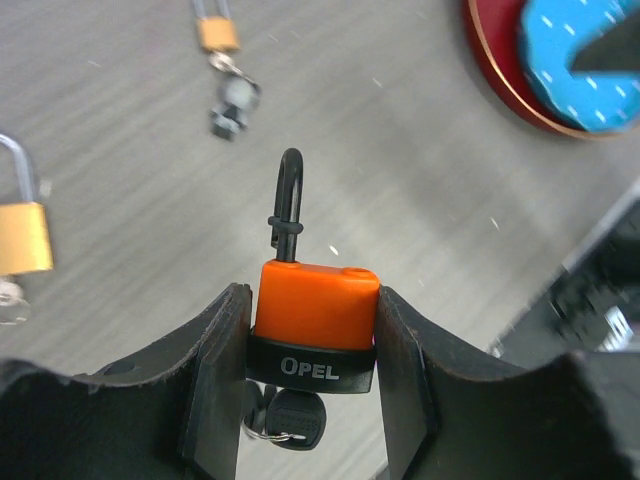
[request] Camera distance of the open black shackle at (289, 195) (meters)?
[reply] 0.137 meters
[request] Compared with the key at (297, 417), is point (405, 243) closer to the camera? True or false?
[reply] False
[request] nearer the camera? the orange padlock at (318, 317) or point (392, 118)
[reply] The orange padlock at (318, 317)
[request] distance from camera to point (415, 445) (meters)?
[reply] 0.080 meters
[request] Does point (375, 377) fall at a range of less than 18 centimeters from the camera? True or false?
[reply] False
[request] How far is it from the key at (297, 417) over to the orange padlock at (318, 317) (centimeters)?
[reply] 3.5 centimeters
